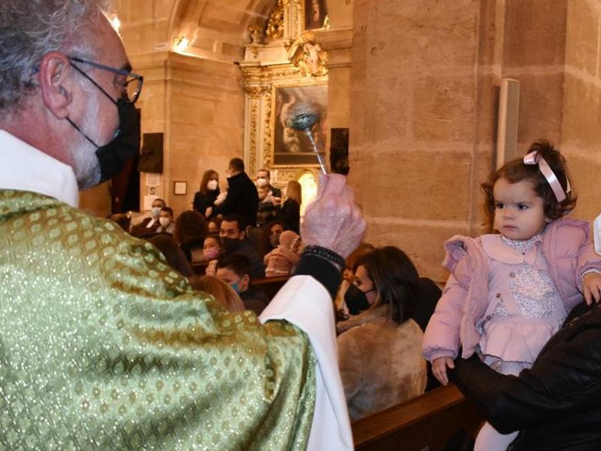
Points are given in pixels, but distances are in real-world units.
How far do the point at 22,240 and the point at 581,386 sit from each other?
1112 mm

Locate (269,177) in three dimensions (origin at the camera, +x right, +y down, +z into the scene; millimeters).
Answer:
(-528, -813, 12525)

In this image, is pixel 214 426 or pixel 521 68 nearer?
pixel 214 426

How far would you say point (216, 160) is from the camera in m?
12.7

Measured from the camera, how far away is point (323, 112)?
12.7 metres

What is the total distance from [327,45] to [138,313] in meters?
8.04

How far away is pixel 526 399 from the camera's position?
1541 millimetres

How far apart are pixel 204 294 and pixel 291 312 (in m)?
0.17

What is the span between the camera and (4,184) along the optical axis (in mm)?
1190

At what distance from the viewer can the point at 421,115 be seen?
162 inches

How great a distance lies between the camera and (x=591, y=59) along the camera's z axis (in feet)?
13.9

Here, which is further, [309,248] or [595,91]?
[595,91]

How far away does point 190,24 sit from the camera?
11944mm

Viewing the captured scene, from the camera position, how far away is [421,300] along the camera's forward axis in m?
3.46

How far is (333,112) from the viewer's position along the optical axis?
9.14 metres

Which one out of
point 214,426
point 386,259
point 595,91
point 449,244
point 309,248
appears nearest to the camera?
point 214,426

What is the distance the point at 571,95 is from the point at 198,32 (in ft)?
29.6

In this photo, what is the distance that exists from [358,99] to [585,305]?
3.41m

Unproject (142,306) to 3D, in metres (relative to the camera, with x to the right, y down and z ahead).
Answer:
(-0.24, 0.12, 1.12)

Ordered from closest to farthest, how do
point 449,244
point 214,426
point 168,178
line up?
point 214,426
point 449,244
point 168,178

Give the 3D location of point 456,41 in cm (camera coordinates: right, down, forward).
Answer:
(87, -102, 402)

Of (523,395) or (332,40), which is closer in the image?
(523,395)

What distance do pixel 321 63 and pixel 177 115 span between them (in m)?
2.72
